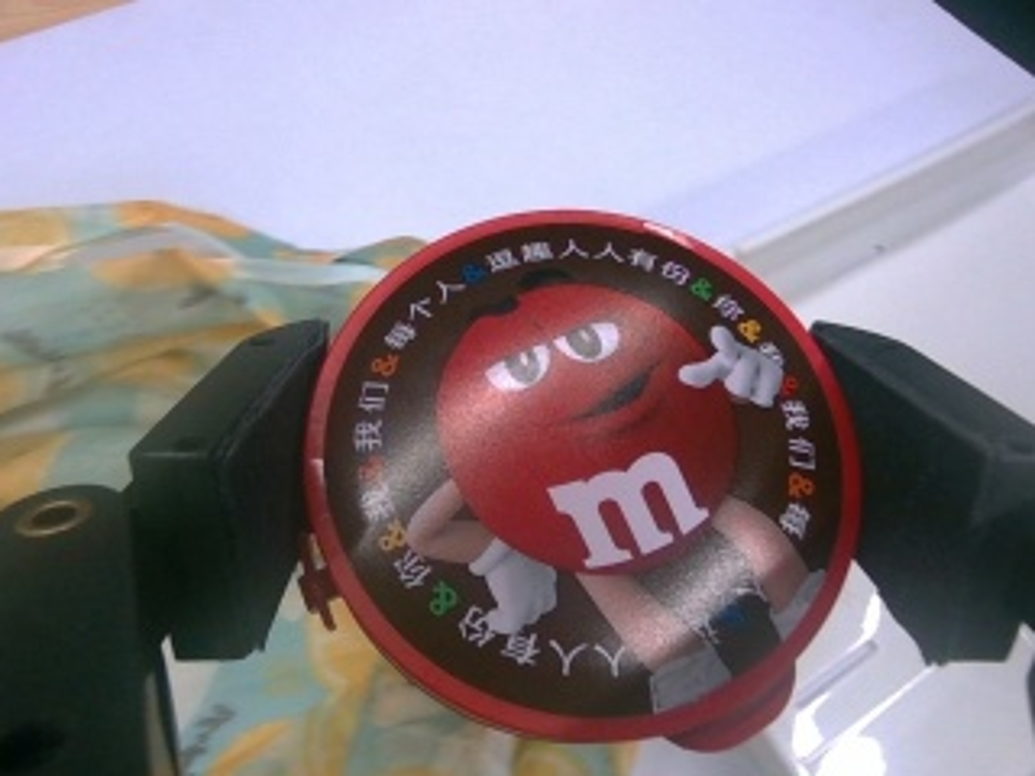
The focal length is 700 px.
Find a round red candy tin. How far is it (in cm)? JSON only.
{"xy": [587, 473], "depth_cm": 8.0}
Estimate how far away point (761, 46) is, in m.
0.361
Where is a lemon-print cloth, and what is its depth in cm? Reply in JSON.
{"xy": [33, 324], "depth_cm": 18.7}
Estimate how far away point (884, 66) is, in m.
0.365
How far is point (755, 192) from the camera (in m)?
0.315
